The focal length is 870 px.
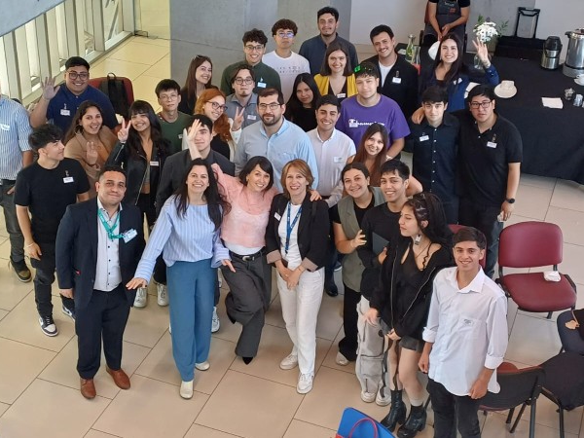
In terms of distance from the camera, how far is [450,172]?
22.3ft

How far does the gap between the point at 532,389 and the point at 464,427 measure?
1.54ft

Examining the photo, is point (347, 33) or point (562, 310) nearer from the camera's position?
point (562, 310)

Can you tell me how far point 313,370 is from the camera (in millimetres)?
6309

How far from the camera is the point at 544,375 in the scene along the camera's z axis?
523cm

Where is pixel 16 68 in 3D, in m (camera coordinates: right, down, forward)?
(-3.28, -1.79, 10.35)

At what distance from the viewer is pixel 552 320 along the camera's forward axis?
705 cm

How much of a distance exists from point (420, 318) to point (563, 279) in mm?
1925

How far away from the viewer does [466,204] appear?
691 cm

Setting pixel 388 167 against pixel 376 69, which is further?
pixel 376 69

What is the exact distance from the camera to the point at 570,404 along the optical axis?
5.45 metres

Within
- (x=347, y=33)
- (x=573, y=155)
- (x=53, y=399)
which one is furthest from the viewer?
(x=347, y=33)

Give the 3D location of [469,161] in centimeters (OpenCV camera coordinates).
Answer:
(136, -44, 669)

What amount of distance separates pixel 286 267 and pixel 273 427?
3.55 ft

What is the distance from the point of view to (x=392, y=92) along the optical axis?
25.8 feet

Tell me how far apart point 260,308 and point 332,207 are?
2.89 feet

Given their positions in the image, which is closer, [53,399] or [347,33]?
[53,399]

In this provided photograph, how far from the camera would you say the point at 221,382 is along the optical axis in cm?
627

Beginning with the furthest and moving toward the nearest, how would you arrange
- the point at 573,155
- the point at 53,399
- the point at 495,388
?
the point at 573,155 → the point at 53,399 → the point at 495,388

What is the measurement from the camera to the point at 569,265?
7.80 m

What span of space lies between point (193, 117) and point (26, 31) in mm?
4958

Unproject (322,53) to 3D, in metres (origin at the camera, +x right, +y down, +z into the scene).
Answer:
(0.30, -1.60, 8.41)

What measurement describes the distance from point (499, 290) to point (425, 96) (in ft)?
7.02
